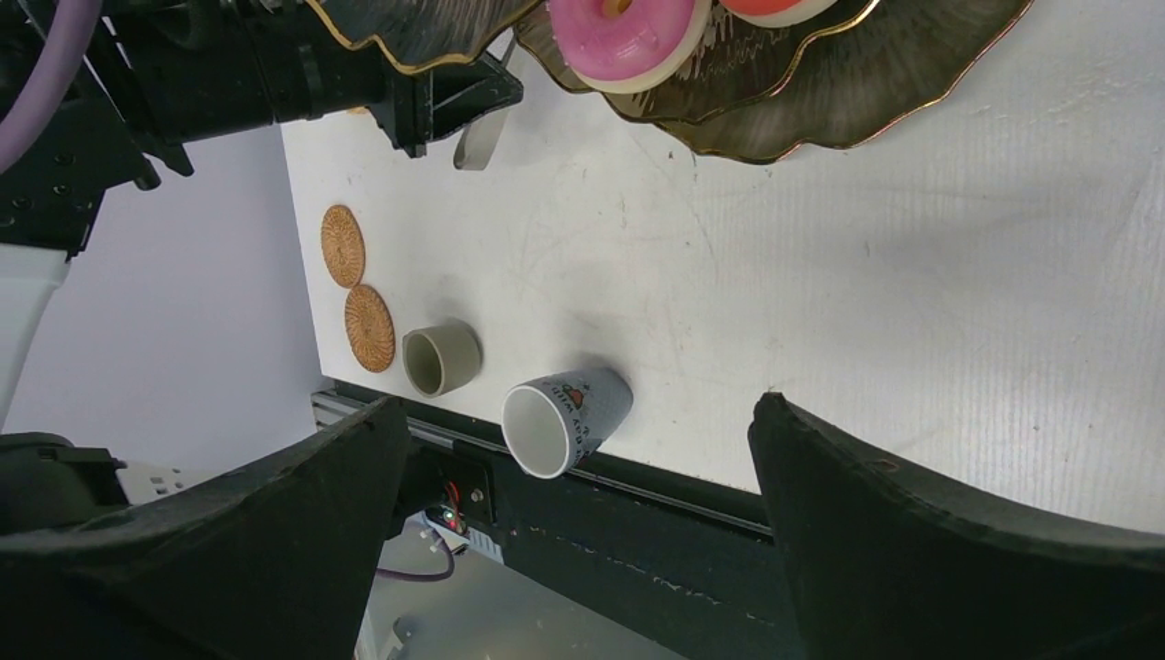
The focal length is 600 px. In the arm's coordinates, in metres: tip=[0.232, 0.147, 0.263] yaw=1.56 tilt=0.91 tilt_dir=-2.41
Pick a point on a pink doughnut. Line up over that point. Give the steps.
Pink doughnut: pixel (628, 40)
Spot straight below the gripper: (874, 281)
Error right in the picture ≈ -0.058 m
Error up in the picture ≈ 0.107 m
Picture right, in the arm's axes = (cos(yaw), sin(yaw)) = (cos(1.56), sin(1.56)) = (0.011, 1.000)
Picture up, in the arm's axes = (-sin(yaw), cos(yaw)) = (-1.000, 0.011)
Move = error right × picture right + error up × picture up = -0.058 × (0.011, 1.000) + 0.107 × (-1.000, 0.011) = (-0.108, -0.057) m
Goal = tip + move = (0.232, 0.147) + (-0.108, -0.057) = (0.124, 0.090) m
Distance to move = √((-0.108)² + (-0.057)²) = 0.122 m
Lined up already (within 0.02 m)? 0.122 ≥ 0.02, so no
